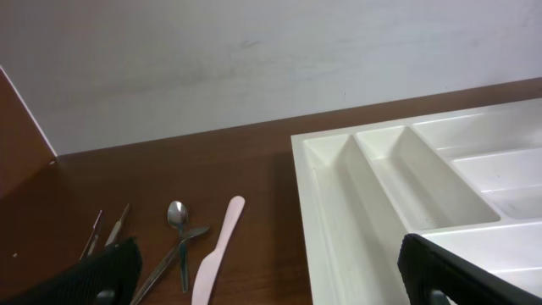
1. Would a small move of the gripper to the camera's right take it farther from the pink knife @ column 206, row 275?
yes
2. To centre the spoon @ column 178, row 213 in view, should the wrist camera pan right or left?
left
